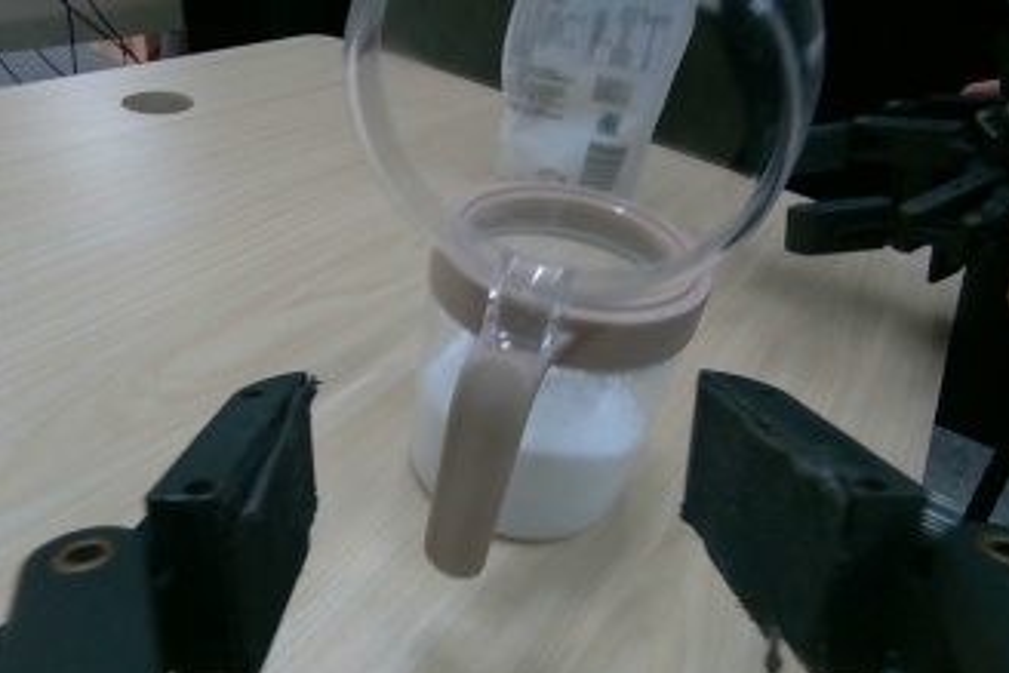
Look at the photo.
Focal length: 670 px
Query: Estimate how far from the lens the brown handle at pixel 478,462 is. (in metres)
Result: 0.152 metres
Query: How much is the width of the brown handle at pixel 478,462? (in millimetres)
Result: 16 millimetres
